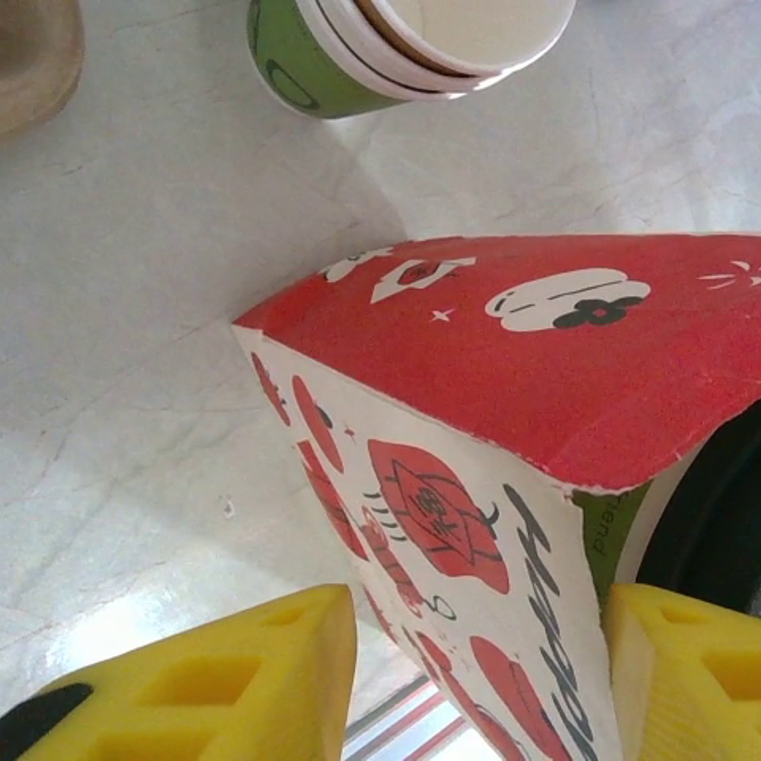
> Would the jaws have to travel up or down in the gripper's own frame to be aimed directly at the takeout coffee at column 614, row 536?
down
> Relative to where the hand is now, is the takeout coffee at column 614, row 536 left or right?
right
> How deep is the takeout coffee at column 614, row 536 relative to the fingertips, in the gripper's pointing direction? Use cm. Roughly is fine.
5 cm
